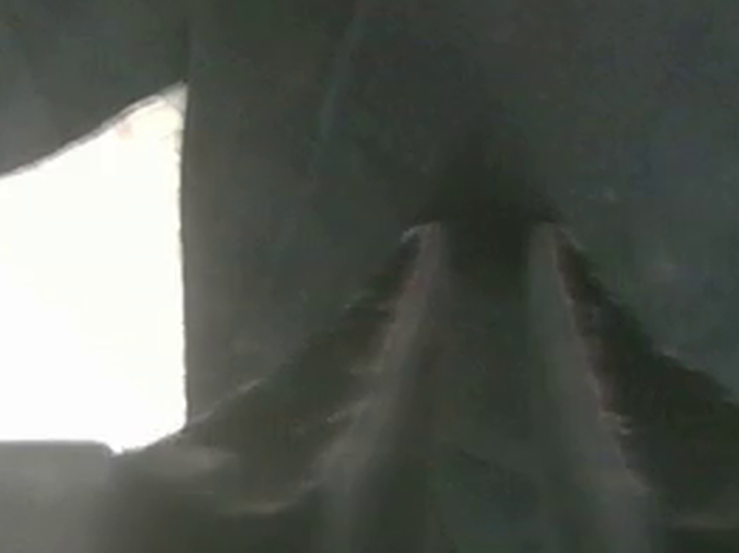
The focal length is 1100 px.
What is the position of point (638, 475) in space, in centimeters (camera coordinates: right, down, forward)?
(1.8, 1.3, 7.4)

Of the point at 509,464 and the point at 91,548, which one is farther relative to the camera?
the point at 509,464

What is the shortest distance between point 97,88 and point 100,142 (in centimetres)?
2.1

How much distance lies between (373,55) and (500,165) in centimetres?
2.1

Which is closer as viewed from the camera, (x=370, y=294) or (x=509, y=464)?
(x=370, y=294)

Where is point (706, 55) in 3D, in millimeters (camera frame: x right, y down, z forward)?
(42, -27, 132)

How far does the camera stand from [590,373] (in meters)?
0.10

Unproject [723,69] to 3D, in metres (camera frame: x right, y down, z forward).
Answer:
(0.044, -0.026, 0.132)

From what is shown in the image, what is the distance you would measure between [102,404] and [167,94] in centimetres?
5.7

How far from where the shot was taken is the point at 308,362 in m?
0.10

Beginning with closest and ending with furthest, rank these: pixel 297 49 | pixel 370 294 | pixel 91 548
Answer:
pixel 91 548
pixel 370 294
pixel 297 49

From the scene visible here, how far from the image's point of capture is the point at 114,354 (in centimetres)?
19.6

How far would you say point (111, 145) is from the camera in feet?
0.61

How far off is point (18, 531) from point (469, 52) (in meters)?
0.11

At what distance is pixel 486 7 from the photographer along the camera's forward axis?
0.430 ft

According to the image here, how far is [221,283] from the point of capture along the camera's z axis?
0.533ft

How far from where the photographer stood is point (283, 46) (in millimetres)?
148

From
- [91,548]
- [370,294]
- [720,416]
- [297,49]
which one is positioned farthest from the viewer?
[297,49]

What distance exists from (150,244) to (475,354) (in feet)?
0.21

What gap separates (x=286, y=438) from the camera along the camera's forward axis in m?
0.09

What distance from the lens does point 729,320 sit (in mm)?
147

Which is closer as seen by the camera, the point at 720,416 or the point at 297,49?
the point at 720,416
